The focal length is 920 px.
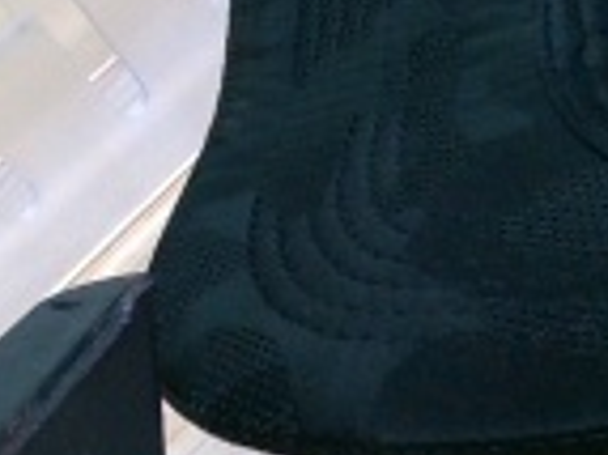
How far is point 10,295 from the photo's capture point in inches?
9.74

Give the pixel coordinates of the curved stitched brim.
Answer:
[491, 218]

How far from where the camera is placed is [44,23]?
0.734ft

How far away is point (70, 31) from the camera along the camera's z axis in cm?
22.9

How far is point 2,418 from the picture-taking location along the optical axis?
7.4 centimetres

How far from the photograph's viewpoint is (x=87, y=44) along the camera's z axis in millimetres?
233

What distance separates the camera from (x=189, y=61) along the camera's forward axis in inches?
10.03
